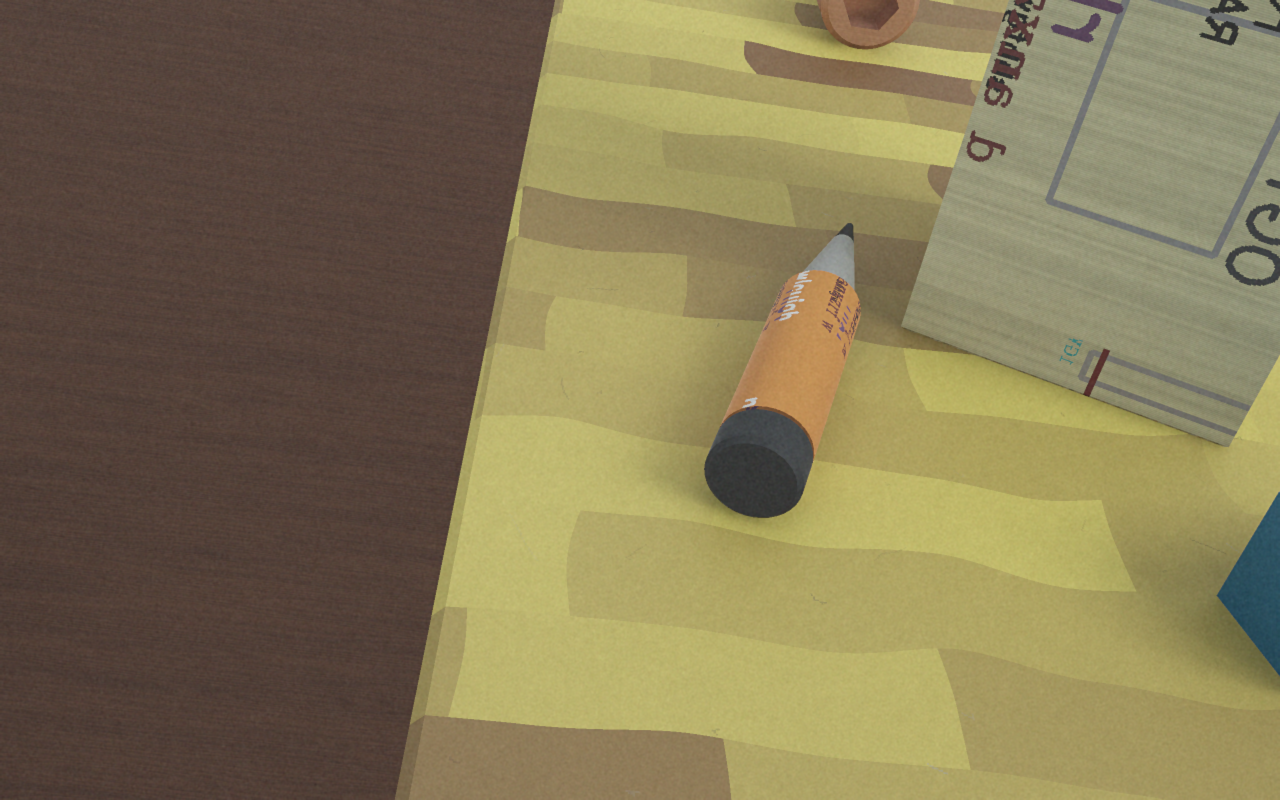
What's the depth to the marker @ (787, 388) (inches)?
approximately 9 inches
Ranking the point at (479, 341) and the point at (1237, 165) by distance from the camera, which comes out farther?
the point at (479, 341)
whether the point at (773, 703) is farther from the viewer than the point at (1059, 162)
no
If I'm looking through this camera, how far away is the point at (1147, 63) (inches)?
approximately 9 inches
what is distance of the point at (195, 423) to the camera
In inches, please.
approximately 61 inches
